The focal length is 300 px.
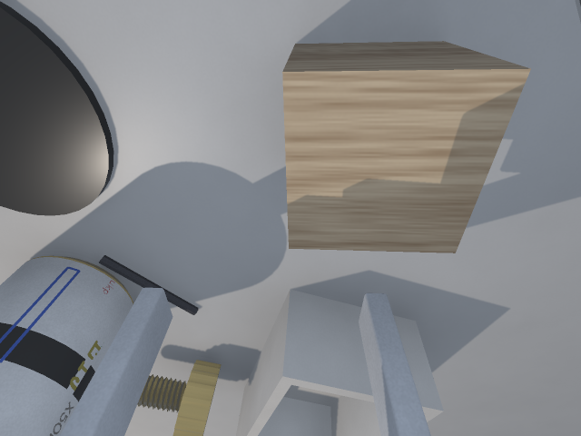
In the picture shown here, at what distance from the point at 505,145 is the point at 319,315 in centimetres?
11.4

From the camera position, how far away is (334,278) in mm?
161

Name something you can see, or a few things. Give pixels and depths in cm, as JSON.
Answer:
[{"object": "bolt", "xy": [192, 399], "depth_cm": 18.7}, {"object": "block", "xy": [390, 142], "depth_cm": 6.7}]

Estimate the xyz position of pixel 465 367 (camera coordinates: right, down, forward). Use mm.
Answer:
(120, 102, 205)

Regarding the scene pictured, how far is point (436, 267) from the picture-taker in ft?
0.498

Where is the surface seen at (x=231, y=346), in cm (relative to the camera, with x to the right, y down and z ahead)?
(-4.1, 9.0, 20.8)

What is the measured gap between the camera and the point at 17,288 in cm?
14.2

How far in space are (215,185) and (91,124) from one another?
0.051 metres

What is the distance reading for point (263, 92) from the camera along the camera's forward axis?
0.352ft

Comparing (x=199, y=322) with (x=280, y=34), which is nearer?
(x=280, y=34)

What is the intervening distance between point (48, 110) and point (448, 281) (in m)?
0.195

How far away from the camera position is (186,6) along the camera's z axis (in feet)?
0.307

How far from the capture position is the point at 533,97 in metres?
0.102

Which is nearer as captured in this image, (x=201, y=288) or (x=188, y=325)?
(x=201, y=288)

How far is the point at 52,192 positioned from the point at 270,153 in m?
0.101

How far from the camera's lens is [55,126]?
0.116 metres

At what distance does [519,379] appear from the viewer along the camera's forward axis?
8.23 inches

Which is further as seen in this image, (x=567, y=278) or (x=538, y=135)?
(x=567, y=278)
